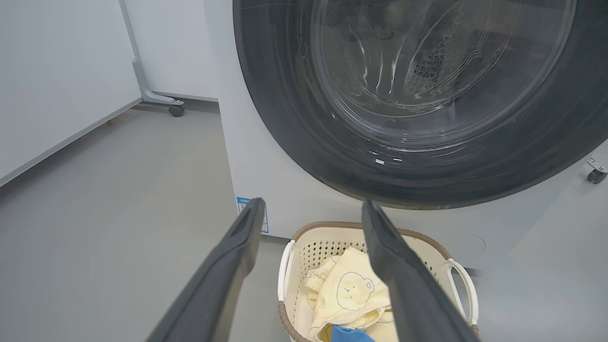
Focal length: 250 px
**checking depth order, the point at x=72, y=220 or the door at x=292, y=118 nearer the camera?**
The door at x=292, y=118 is closest.

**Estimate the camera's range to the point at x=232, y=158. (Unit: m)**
0.469 m or so.

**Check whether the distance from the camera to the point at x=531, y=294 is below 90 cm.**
yes

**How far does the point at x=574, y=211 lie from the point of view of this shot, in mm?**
Approximately 714 mm.

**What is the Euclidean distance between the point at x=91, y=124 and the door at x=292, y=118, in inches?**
approx 35.1 in

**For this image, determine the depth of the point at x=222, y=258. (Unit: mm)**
Its depth is about 76 mm.

